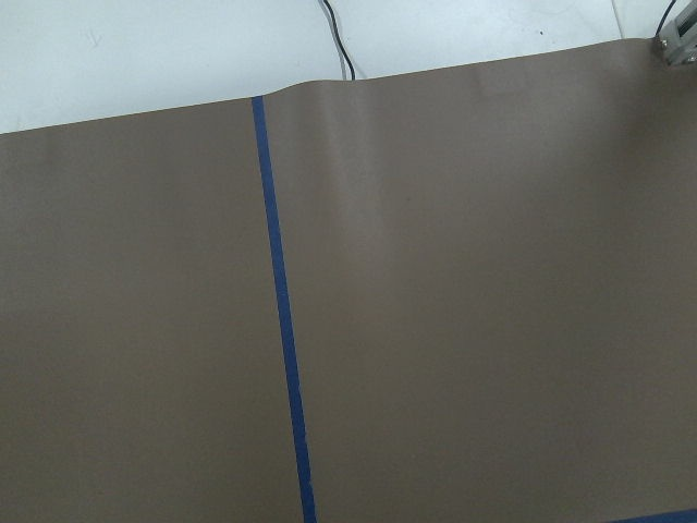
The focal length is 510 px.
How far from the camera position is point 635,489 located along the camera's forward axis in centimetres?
39.6

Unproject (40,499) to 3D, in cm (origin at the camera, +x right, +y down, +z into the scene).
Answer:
(-24.8, 18.9, 40.6)

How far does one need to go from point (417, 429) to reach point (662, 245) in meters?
0.26

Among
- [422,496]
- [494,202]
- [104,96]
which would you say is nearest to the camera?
[422,496]

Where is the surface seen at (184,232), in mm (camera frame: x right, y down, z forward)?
(-143, -28, 440)

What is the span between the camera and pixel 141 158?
1.481 feet

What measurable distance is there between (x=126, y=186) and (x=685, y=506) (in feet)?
1.74

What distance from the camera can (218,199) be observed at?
444 mm

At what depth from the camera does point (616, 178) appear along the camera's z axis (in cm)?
43.8

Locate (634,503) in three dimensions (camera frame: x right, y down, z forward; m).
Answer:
(0.223, 0.187, 0.394)

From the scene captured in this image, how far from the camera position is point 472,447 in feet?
1.33

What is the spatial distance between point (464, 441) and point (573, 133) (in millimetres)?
281

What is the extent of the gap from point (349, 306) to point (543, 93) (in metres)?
0.26

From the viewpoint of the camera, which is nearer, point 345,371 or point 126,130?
point 345,371

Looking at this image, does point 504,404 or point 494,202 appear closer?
point 504,404

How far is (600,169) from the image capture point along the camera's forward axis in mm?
440

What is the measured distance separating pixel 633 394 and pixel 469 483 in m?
0.15

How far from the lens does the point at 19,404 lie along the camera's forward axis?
41.8 cm

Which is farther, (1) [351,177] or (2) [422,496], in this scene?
(1) [351,177]

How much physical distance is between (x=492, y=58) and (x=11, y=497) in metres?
0.62

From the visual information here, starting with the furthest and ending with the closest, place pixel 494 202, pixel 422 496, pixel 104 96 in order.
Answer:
pixel 104 96 > pixel 494 202 > pixel 422 496

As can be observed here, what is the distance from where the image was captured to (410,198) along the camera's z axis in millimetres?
440

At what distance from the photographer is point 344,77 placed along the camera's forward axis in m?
0.56
